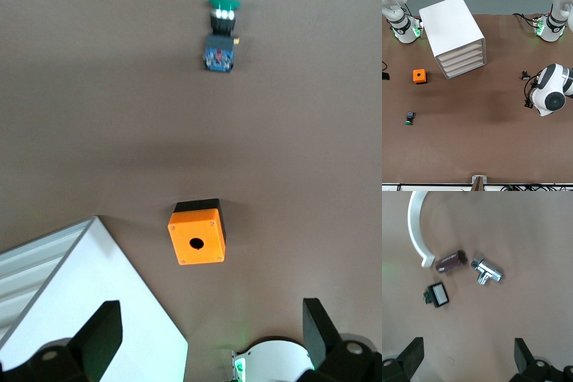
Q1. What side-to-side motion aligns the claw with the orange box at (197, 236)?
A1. Left by 3.8 cm

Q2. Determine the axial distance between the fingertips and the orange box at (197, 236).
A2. ~28.8 cm

